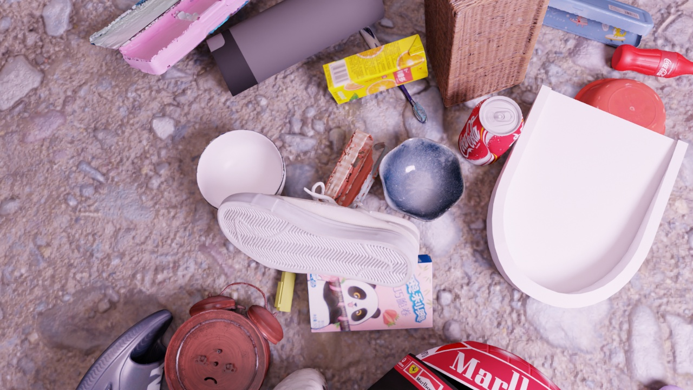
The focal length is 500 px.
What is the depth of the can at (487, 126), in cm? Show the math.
Edges: (515, 101), (464, 158)
Real size ≈ 9.8 cm
Apparent size = √((515 - 464)² + (158 - 101)²) = 76 px
Depth = focal length · real size / apparent size = 500 · 9.8 / 76 = 64.5 cm
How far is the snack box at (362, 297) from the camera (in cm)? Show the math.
Edges: (308, 297), (432, 289)
Real size ≈ 15.5 cm
Apparent size = √((432 - 308)² + (297 - 289)²) = 124 px
Depth = focal length · real size / apparent size = 500 · 15.5 / 124 = 62.5 cm
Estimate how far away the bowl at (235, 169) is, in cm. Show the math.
Edges: (196, 171), (285, 171)
Real size ≈ 11.8 cm
Apparent size = 285 - 196 = 89 px
Depth = focal length · real size / apparent size = 500 · 11.8 / 89 = 66.3 cm
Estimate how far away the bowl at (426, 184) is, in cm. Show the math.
Edges: (380, 178), (463, 178)
Real size ≈ 10.9 cm
Apparent size = 463 - 380 = 83 px
Depth = focal length · real size / apparent size = 500 · 10.9 / 83 = 65.7 cm
